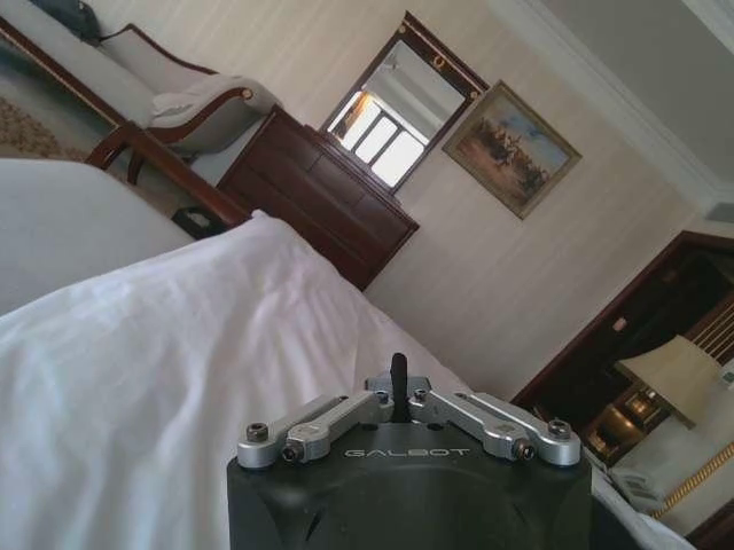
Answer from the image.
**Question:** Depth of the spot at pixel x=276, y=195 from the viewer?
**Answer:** 9.4 ft.

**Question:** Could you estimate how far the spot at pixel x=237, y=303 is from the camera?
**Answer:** 2.6 ft.

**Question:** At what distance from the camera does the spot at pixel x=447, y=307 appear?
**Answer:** 11.5 ft.

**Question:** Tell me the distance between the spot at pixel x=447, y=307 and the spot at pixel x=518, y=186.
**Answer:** 3.4 ft.

